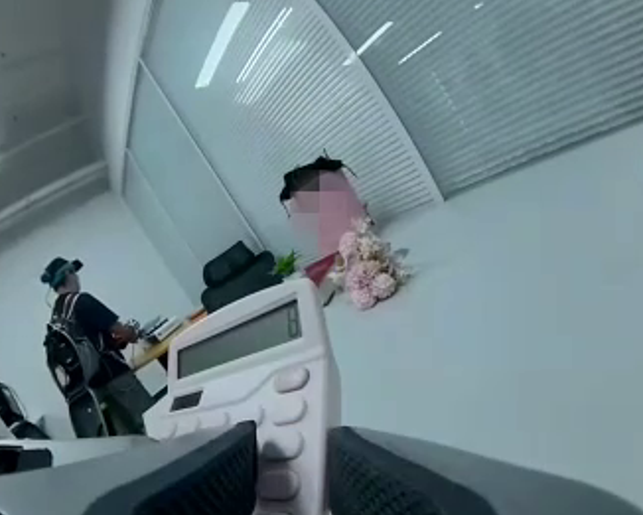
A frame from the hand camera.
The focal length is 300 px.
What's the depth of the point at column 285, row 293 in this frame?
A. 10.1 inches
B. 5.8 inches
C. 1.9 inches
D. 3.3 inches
B
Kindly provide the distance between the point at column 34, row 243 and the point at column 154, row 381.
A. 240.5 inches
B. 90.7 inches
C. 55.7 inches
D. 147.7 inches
B
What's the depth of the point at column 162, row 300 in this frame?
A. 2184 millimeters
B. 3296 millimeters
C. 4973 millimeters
B
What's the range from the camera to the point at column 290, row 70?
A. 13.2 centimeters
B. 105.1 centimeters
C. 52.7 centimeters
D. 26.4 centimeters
B
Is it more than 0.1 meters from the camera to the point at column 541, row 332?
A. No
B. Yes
B
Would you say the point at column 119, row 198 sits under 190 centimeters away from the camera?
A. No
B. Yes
A
